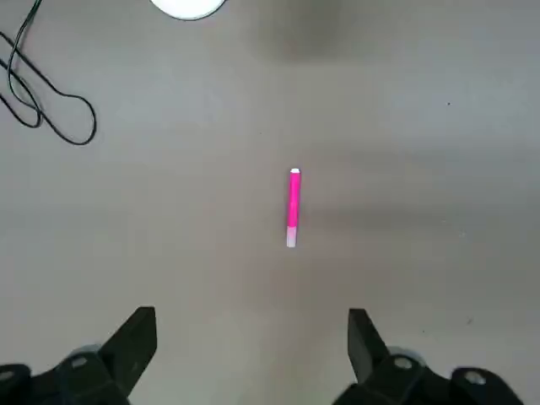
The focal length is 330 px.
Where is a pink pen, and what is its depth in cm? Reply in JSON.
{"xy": [293, 207], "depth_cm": 54.2}
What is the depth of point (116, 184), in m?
0.54
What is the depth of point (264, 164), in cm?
53.5
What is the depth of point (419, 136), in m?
0.52
